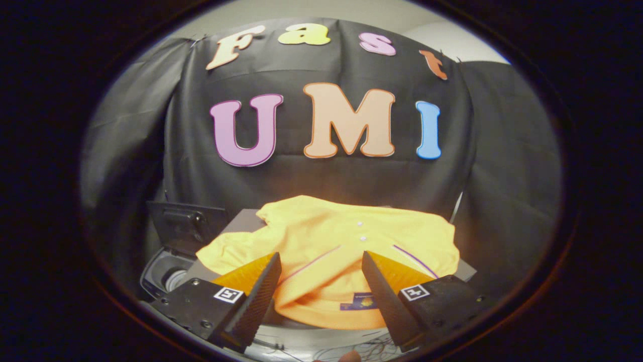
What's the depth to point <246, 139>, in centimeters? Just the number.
49.8
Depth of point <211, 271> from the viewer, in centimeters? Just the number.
13.0
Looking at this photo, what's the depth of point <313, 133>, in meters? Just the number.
0.501
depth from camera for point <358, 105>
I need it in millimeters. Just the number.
492
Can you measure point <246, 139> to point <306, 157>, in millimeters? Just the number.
225
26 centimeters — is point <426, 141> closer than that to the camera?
nope
